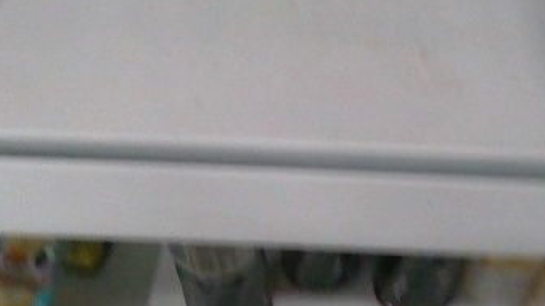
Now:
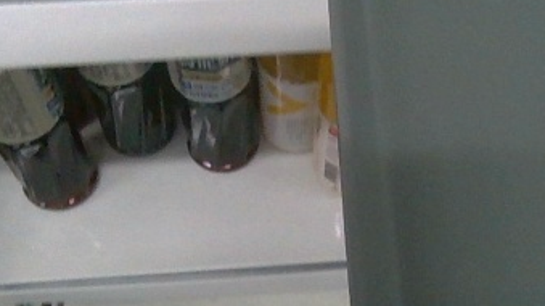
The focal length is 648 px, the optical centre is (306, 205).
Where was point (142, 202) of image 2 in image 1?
out of view
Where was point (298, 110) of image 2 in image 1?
[519, 269]
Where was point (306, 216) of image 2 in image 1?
out of view
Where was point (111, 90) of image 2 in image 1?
hidden
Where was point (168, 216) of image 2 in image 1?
out of view
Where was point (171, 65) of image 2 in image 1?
hidden
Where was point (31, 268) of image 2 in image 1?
out of view
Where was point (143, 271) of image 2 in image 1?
out of view
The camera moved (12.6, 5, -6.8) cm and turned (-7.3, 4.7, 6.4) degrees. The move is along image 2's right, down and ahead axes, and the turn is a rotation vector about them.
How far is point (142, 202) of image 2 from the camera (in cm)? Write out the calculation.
In image 1: out of view, so can't triangulate
Depth: about 58.3 cm
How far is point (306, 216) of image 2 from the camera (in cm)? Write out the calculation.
In image 1: out of view, so can't triangulate
Depth: about 57.6 cm
